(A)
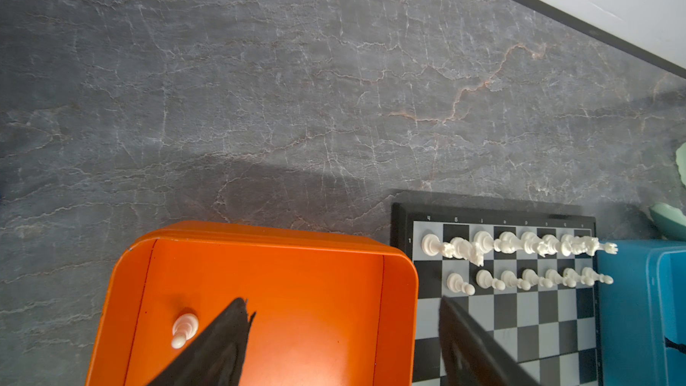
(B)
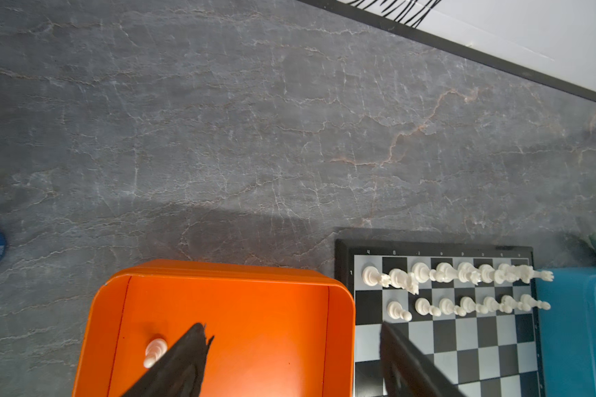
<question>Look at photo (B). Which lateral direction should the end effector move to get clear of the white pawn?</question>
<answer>Left</answer>
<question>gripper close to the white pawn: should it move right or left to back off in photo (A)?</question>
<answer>Left</answer>
